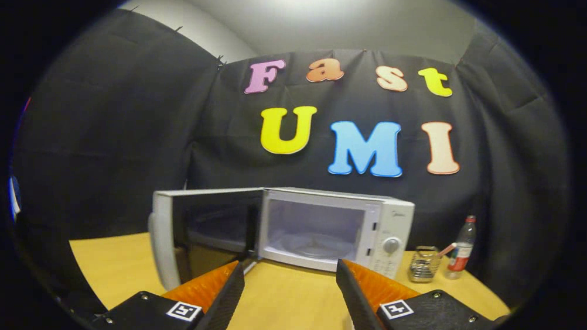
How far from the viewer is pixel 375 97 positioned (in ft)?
2.94

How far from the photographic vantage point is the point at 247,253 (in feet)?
1.40

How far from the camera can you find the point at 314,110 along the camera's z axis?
0.99m

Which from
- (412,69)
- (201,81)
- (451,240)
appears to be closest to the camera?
(451,240)

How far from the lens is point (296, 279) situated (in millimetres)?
375

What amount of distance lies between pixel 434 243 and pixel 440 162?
407 millimetres

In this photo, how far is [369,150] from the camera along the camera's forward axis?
0.83 m

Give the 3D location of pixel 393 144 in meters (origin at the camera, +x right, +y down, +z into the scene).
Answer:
(0.457, -0.122, 0.794)

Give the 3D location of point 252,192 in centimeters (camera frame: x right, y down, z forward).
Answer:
(-9.5, 7.2, 42.9)

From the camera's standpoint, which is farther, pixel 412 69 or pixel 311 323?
pixel 412 69

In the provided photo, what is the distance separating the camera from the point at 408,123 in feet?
2.60

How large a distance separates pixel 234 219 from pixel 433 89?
47.16 inches

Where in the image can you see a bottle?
(461, 248)

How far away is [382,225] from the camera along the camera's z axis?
362 millimetres

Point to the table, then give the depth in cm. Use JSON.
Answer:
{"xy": [286, 316], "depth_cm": 23.0}

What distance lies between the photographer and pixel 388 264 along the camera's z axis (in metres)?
0.34

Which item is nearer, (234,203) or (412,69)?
(234,203)

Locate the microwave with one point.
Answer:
[335, 227]

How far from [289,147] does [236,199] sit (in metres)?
0.63

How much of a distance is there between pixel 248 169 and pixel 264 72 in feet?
2.57

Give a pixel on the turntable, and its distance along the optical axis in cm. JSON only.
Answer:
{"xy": [315, 244], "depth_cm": 54.8}

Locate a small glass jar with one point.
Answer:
[425, 264]
